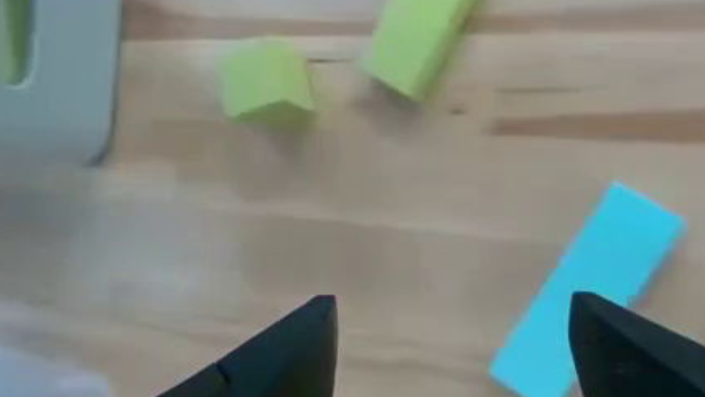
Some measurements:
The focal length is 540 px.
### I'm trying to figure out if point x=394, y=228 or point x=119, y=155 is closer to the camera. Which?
point x=394, y=228

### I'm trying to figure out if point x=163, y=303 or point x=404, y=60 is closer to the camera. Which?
point x=404, y=60

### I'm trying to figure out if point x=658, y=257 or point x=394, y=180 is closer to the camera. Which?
point x=658, y=257

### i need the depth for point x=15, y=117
around 26.3 centimetres

